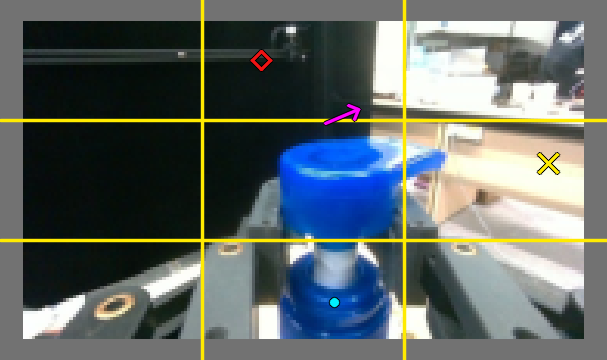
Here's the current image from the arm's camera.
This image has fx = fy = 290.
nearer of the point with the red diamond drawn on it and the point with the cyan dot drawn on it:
the point with the cyan dot drawn on it
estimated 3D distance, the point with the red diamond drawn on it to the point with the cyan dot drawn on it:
4.6 feet
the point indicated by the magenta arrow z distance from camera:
4.8 feet
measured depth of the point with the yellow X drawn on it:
4.3 feet
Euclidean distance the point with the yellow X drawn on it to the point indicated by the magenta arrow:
3.0 feet
